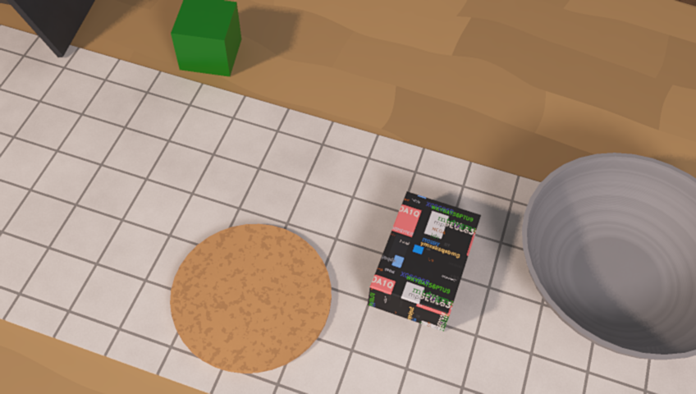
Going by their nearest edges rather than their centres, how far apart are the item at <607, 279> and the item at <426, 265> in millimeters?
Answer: 28
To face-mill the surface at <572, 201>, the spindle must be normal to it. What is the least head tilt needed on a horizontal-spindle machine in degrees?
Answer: 41
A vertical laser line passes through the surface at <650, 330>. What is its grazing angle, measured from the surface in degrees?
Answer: 57
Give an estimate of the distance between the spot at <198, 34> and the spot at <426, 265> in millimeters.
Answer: 239
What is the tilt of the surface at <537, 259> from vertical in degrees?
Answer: 38
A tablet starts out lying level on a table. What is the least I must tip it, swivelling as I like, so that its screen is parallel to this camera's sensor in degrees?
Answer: 32
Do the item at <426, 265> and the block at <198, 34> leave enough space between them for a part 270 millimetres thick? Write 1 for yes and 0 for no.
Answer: 0
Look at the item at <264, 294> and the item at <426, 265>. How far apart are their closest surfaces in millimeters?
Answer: 23
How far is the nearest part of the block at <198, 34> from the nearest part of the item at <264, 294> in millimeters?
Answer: 135
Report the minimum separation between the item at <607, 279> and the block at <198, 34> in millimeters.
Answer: 245
